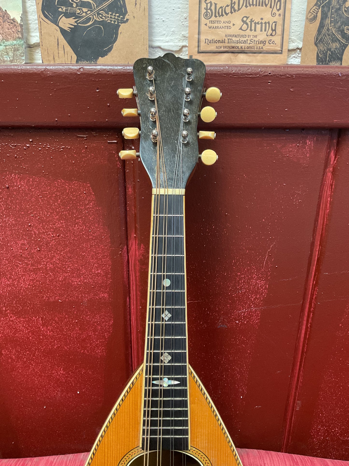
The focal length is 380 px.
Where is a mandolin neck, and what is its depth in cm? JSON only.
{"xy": [166, 330], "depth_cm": 33.0}
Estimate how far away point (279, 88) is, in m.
0.353
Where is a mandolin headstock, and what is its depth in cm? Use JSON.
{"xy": [170, 118], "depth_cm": 31.7}
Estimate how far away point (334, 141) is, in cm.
37.9
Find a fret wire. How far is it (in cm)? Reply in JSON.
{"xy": [168, 435], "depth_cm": 32.8}
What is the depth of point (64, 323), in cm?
41.4
